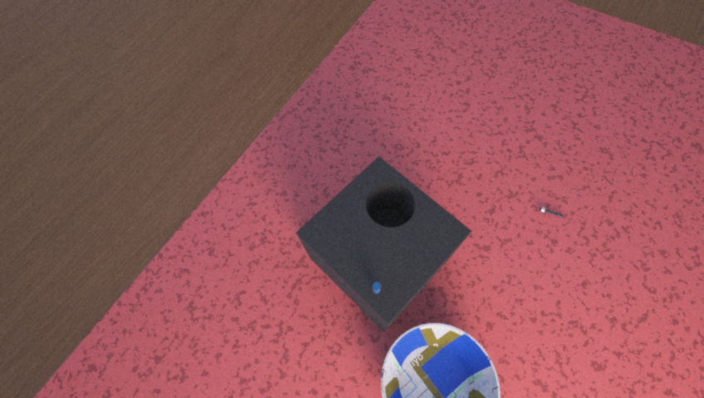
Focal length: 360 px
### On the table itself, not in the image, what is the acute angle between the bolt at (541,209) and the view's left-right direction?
21 deg

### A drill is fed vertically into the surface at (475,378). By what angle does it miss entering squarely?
58 deg

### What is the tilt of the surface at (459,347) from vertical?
31 deg

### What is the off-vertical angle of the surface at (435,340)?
32 deg

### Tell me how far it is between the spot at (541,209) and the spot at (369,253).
7.4in

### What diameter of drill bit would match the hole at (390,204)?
1.5in

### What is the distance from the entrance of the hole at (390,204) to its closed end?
2.1in

